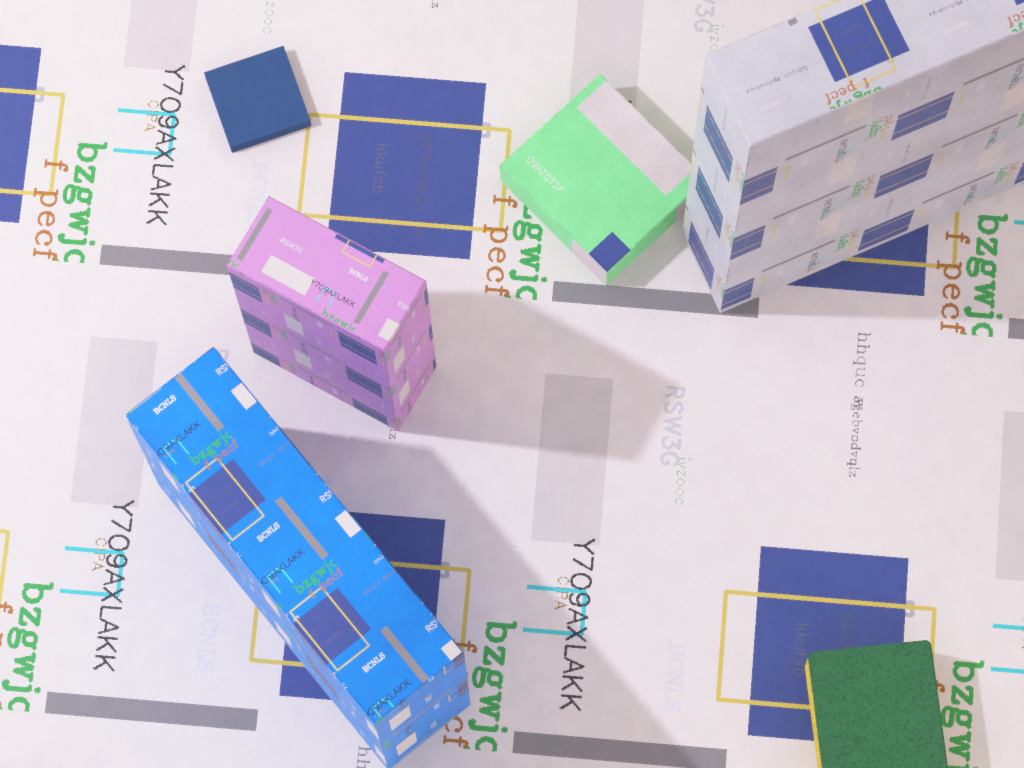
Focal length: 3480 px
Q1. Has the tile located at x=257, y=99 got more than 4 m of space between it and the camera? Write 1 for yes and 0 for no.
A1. 0

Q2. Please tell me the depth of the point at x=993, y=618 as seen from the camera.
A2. 1.87 m

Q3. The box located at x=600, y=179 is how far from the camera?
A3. 1.90 m

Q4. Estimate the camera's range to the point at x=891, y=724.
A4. 1.82 m

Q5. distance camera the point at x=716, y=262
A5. 1.85 m

